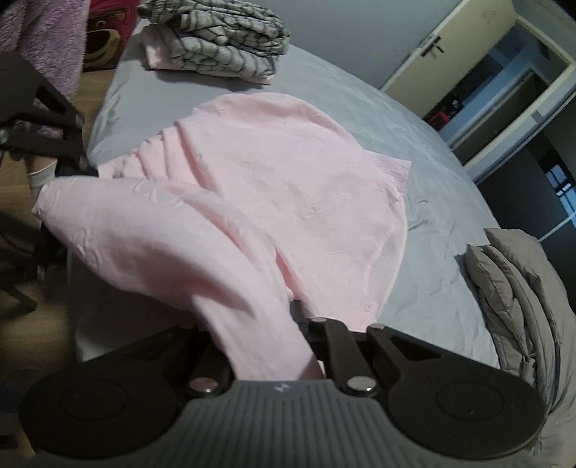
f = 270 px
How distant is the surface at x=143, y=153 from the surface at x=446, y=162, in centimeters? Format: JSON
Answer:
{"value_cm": 124}
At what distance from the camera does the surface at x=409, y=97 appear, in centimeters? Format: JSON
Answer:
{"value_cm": 208}
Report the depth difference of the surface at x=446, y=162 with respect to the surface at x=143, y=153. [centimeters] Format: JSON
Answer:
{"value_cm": 84}
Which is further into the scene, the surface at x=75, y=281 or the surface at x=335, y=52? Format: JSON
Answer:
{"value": "surface at x=335, y=52"}
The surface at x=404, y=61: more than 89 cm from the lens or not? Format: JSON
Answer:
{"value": true}
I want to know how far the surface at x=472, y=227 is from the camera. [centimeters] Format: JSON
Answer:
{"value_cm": 75}
